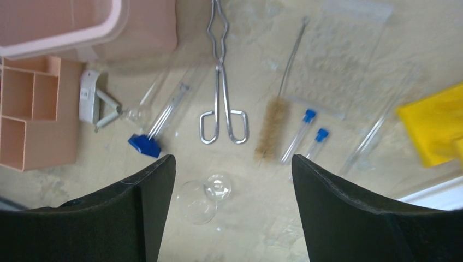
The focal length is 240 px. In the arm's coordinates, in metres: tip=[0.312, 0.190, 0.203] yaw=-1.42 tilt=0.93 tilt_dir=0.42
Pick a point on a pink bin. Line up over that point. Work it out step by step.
Pink bin: pixel (135, 18)
Spot straight below the gripper: (281, 143)
Error right in the image ≈ -0.144 m
Error up in the image ≈ 0.144 m
Image right, in the arm's axes = (cos(yaw), sin(yaw)) = (cos(-1.42), sin(-1.42)) = (0.150, -0.989)
Image up, in the arm's axes = (-sin(yaw), cos(yaw)) = (0.989, 0.150)
Move = error right × image right + error up × image up = -0.144 × (0.150, -0.989) + 0.144 × (0.989, 0.150) = (0.121, 0.164) m
New position = tip + move = (0.312, 0.190) + (0.121, 0.164) = (0.433, 0.354) m
Distance to move = √(0.121² + 0.164²) = 0.204 m
Lined up before the move (within 0.02 m)? 0.204 ≥ 0.02, so no
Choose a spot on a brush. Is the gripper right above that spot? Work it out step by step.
Brush: pixel (278, 103)
Spot straight below the gripper: (281, 143)
Error right in the image ≈ -0.003 m
Error up in the image ≈ 0.055 m
Image right, in the arm's axes = (cos(yaw), sin(yaw)) = (cos(-1.42), sin(-1.42)) = (0.150, -0.989)
Image up, in the arm's axes = (-sin(yaw), cos(yaw)) = (0.989, 0.150)
Move = error right × image right + error up × image up = -0.003 × (0.150, -0.989) + 0.055 × (0.989, 0.150) = (0.054, 0.011) m
New position = tip + move = (0.312, 0.190) + (0.054, 0.011) = (0.366, 0.201) m
Distance to move = √(0.054² + 0.011²) = 0.055 m
Lined up (within 0.02 m)? 0.055 ≥ 0.02, so no
